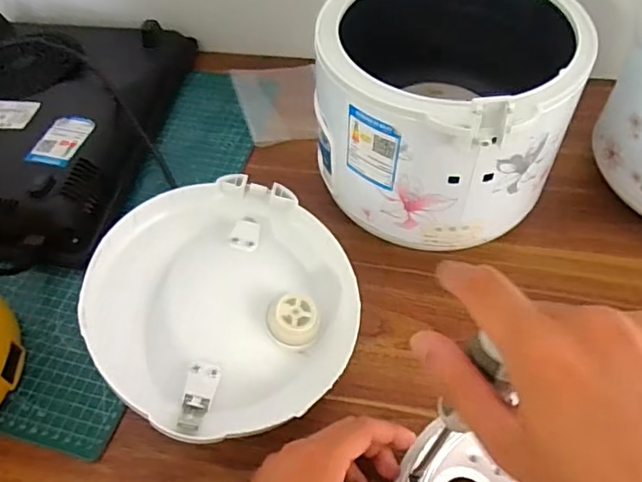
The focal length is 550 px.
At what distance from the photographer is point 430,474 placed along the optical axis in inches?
14.82

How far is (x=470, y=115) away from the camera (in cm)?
34.4

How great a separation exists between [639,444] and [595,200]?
38.6cm

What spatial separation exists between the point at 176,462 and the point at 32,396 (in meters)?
0.138

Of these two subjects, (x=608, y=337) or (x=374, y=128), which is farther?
(x=374, y=128)

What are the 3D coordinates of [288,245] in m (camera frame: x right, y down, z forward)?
(-0.029, 0.003, 0.488)

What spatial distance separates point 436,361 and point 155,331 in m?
0.257

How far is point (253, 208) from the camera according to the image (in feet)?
1.603

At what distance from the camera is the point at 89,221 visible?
52.2cm

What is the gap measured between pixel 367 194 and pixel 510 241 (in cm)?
15.0

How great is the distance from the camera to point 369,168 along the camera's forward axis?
0.419m

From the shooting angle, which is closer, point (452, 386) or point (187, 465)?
point (452, 386)

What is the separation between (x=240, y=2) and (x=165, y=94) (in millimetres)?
171

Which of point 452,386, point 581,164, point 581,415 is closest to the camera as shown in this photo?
point 581,415

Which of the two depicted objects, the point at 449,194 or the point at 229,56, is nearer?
the point at 449,194

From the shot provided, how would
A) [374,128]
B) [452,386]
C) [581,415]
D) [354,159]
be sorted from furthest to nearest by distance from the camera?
[354,159] > [374,128] > [452,386] > [581,415]

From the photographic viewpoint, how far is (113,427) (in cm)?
42.1

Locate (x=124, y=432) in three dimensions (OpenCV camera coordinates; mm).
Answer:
(-150, 146, 421)

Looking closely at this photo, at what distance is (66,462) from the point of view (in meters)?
0.408

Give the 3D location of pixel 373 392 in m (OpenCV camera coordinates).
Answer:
(0.041, 0.119, 0.436)

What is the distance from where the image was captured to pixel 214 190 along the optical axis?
1.568 ft

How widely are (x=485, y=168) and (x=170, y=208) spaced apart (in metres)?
0.257

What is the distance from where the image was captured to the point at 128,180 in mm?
559
